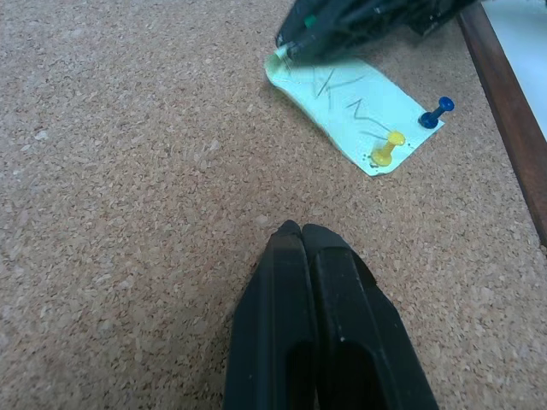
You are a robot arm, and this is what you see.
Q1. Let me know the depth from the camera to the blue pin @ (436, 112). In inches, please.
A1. 5.3in.

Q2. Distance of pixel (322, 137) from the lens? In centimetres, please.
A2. 13.3cm.

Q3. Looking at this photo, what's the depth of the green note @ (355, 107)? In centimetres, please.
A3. 14.5cm.

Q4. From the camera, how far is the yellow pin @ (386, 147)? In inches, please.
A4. 4.9in.

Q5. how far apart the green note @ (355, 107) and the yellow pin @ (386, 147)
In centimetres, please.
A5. 3.0cm.

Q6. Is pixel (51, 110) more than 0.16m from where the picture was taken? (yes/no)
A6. No.

